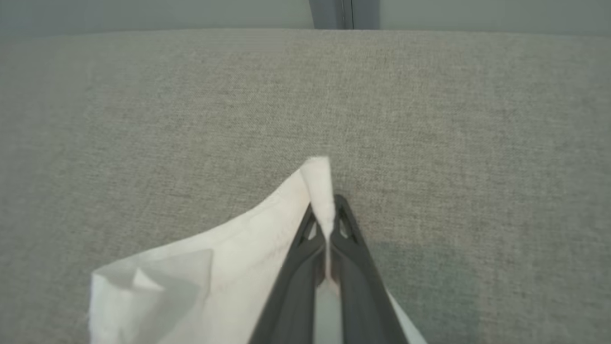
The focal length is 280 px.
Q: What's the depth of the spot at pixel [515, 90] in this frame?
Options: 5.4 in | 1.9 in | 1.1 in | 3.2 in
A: 5.4 in
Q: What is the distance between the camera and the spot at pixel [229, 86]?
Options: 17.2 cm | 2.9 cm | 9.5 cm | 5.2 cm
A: 17.2 cm
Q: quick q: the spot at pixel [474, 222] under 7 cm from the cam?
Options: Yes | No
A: No
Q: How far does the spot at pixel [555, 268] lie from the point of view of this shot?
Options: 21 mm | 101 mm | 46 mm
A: 101 mm
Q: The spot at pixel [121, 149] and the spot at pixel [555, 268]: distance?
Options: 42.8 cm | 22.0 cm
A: 22.0 cm
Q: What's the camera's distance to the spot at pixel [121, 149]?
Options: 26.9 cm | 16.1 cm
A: 16.1 cm
